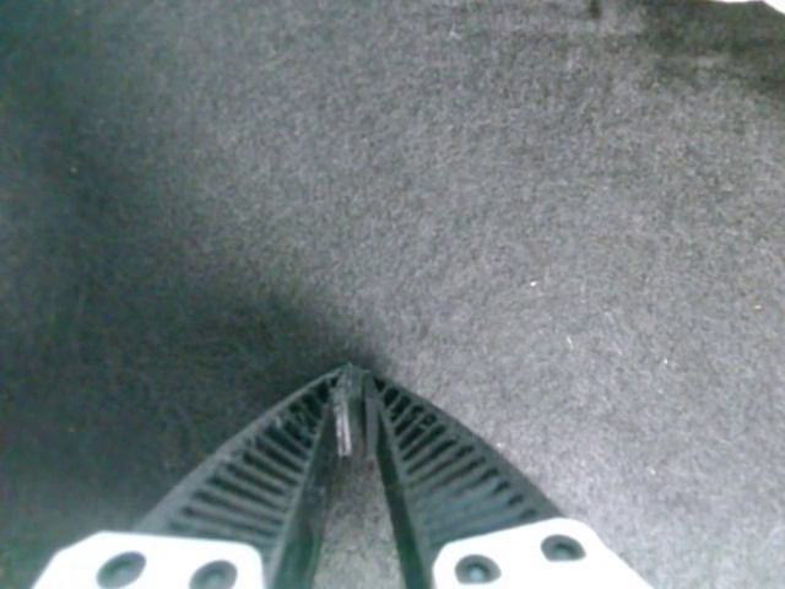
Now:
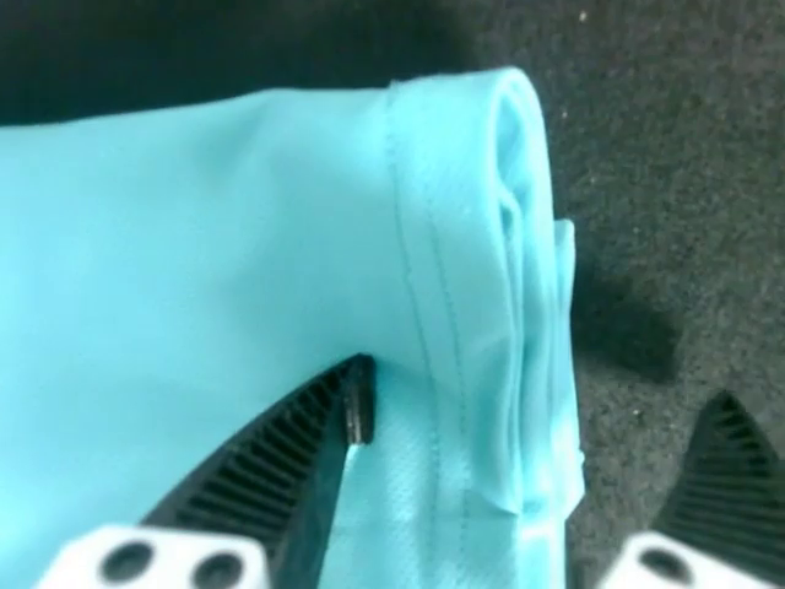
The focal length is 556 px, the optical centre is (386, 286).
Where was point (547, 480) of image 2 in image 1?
out of view
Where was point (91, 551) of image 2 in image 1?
on the gripper
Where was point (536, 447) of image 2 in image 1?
out of view
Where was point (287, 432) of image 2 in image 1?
on the gripper
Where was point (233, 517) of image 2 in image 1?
on the gripper
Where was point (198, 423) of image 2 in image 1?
out of view
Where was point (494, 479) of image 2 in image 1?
out of view
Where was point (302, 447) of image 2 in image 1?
on the gripper
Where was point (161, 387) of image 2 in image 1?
out of view
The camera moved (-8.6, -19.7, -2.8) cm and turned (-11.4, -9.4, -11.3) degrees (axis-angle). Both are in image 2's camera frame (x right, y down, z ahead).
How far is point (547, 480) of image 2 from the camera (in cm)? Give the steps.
Same point in image 1: out of view, so can't triangulate
Estimated depth ≈ 11.6 cm
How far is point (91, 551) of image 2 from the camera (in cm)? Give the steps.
Same point in image 1: it moves with the camera, so can't triangulate
Estimated depth ≈ 7.5 cm
